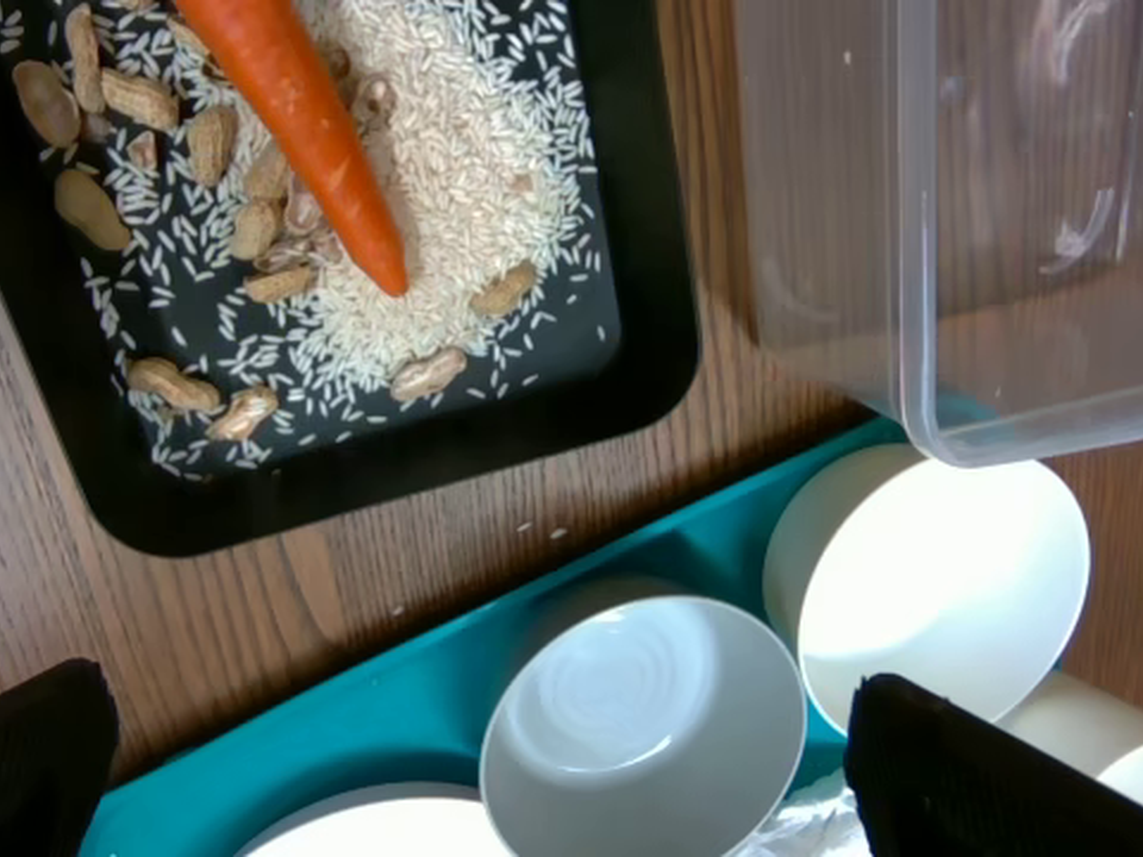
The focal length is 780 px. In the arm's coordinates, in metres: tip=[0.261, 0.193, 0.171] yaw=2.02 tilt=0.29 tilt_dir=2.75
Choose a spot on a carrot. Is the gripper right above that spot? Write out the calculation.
Carrot: at (255, 48)
Spot straight below the gripper: (369, 394)
Error right in the picture ≈ -0.029 m
Error up in the picture ≈ 0.099 m
Picture right, in the arm's axes = (cos(yaw), sin(yaw)) = (cos(2.02), sin(2.02)) = (-0.434, 0.901)
Picture up, in the arm's axes = (-sin(yaw), cos(yaw)) = (-0.901, -0.434)
Move = error right * picture right + error up * picture up = -0.029 * (-0.434, 0.901) + 0.099 * (-0.901, -0.434) = (-0.077, -0.069) m
Goal = tip + move = (0.261, 0.193) + (-0.077, -0.069) = (0.184, 0.124) m
Distance to move = sqrt((-0.077)^2 + (-0.069)^2) = 0.103 m
Lined up (within 0.02 m)? 0.103 >= 0.02, so no
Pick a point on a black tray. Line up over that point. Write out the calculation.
Black tray: at (177, 520)
Spot straight below the gripper: (369, 394)
Error right in the picture ≈ -0.062 m
Error up in the picture ≈ -0.034 m
Picture right, in the arm's axes = (cos(yaw), sin(yaw)) = (cos(2.02), sin(2.02)) = (-0.434, 0.901)
Picture up, in the arm's axes = (-sin(yaw), cos(yaw)) = (-0.901, -0.434)
Move = error right * picture right + error up * picture up = -0.062 * (-0.434, 0.901) + (-0.034) * (-0.901, -0.434) = (0.058, -0.041) m
Goal = tip + move = (0.261, 0.193) + (0.058, -0.041) = (0.319, 0.152) m
Distance to move = sqrt(0.058^2 + (-0.041)^2) = 0.071 m
Lined up to begin with (within 0.02 m)? 0.071 >= 0.02, so no
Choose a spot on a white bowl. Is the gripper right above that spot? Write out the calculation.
White bowl: at (927, 555)
Spot straight below the gripper: (369, 394)
Error right in the picture ≈ 0.228 m
Error up in the picture ≈ -0.075 m
Picture right, in the arm's axes = (cos(yaw), sin(yaw)) = (cos(2.02), sin(2.02)) = (-0.434, 0.901)
Picture up, in the arm's axes = (-sin(yaw), cos(yaw)) = (-0.901, -0.434)
Move = error right * picture right + error up * picture up = 0.228 * (-0.434, 0.901) + (-0.075) * (-0.901, -0.434) = (-0.031, 0.238) m
Goal = tip + move = (0.261, 0.193) + (-0.031, 0.238) = (0.230, 0.431) m
Distance to move = sqrt((-0.031)^2 + 0.238^2) = 0.240 m
Lined up (within 0.02 m)? 0.240 >= 0.02, so no
